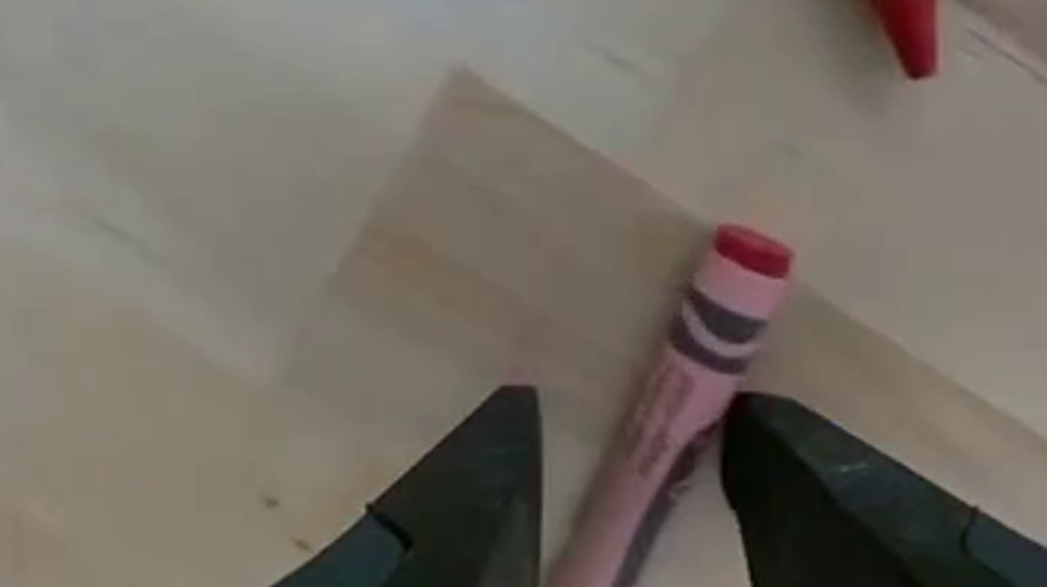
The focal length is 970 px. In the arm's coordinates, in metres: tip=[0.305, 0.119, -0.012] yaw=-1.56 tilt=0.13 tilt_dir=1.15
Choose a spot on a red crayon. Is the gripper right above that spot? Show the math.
Red crayon: at (648, 490)
Going straight down, the gripper lands at: (662, 441)
Error right in the image ≈ -0.001 m
Error up in the image ≈ -0.005 m
Image right, in the arm's axes = (cos(yaw), sin(yaw)) = (cos(-1.56), sin(-1.56)) = (0.011, -1.000)
Image up, in the arm's axes = (-sin(yaw), cos(yaw)) = (1.000, 0.011)
Move = error right * image right + error up * image up = -0.001 * (0.011, -1.000) + (-0.005) * (1.000, 0.011) = (-0.005, 0.001) m
Goal = tip + move = (0.305, 0.119) + (-0.005, 0.001) = (0.300, 0.120) m
Distance to move = sqrt((-0.005)^2 + 0.001^2) = 0.005 m
Lined up (within 0.02 m)? 0.005 < 0.02, so yes
